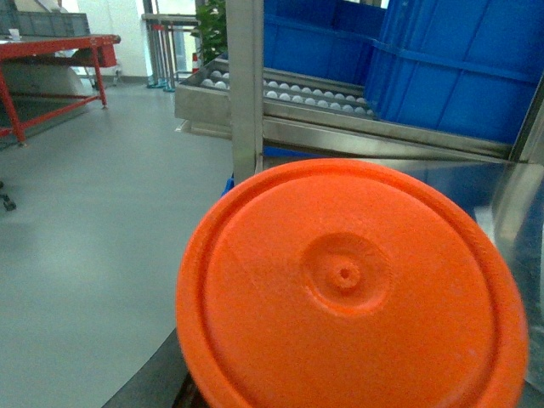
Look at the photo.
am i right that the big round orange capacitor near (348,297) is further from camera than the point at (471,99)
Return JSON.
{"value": false}

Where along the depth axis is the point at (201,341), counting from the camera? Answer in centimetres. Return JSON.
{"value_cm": 6.4}

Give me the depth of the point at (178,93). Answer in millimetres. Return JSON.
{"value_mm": 733}

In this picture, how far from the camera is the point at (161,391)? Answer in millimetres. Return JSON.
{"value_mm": 66}

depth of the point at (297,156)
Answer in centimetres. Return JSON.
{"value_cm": 74.3}

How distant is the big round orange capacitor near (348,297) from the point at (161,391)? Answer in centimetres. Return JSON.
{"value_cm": 4.1}

